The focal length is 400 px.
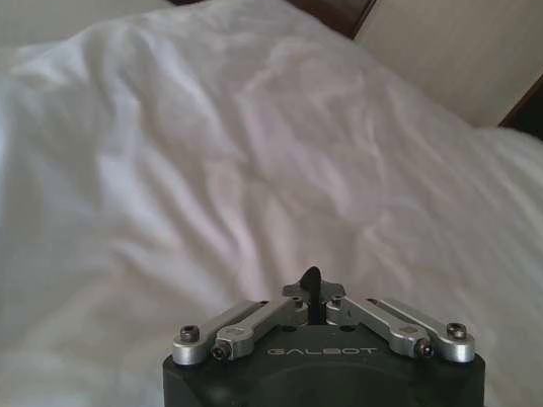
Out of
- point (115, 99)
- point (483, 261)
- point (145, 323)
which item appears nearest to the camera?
point (145, 323)

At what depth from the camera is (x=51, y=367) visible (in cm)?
17.1

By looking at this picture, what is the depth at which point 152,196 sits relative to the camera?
0.937ft

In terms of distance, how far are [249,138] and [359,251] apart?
16.8cm

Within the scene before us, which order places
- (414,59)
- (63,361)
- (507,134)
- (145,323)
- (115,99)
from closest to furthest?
(63,361), (145,323), (115,99), (507,134), (414,59)

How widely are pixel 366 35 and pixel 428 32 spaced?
19.21 inches

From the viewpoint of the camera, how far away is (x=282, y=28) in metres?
1.02

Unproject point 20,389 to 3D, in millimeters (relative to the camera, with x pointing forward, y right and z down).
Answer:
(160, -98, 73)

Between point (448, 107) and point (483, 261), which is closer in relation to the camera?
point (483, 261)

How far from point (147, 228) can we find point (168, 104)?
17.8 cm

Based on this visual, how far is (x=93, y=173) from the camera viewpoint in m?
0.28

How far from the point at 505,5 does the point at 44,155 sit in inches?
143.09

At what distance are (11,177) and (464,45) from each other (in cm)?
358.8

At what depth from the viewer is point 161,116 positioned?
1.229ft

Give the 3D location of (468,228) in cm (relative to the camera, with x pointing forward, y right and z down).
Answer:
(55.1, 27.7, 3.5)

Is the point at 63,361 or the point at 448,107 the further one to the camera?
the point at 448,107

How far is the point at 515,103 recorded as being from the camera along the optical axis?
3297 millimetres

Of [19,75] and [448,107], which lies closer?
[19,75]

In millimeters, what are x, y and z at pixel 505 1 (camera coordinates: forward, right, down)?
(2940, 1780, -1543)

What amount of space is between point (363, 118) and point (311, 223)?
39.9 centimetres

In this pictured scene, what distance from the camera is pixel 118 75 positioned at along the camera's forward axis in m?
0.38

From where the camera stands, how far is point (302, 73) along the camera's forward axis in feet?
2.42

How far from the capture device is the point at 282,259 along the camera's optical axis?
0.946 feet
